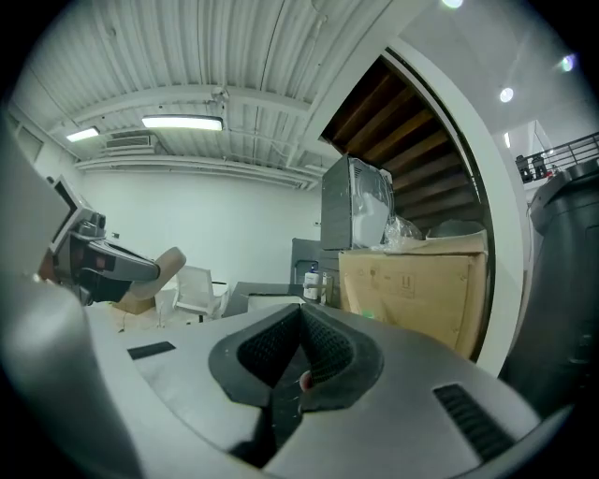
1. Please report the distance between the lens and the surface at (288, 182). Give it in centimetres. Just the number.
284
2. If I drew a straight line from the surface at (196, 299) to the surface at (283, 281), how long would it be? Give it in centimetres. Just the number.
159
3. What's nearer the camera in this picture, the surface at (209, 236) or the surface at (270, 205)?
surface at (209, 236)
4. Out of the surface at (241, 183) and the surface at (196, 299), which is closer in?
surface at (196, 299)
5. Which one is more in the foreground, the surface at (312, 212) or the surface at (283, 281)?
surface at (283, 281)
